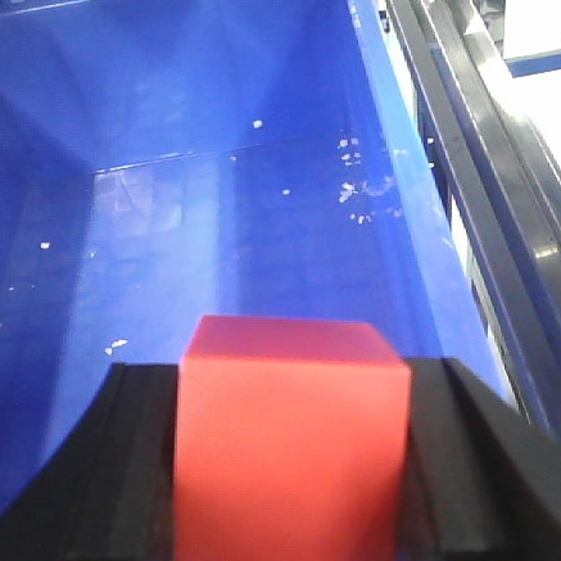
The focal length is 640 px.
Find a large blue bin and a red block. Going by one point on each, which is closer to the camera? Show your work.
Large blue bin: pixel (116, 163), depth ≈ 60.9 cm
Red block: pixel (292, 407), depth ≈ 9.0 cm
Compare the depths: 9.0 < 60.9
Answer: red block
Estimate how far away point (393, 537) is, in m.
0.072
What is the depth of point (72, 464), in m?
0.083
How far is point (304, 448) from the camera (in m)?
0.090
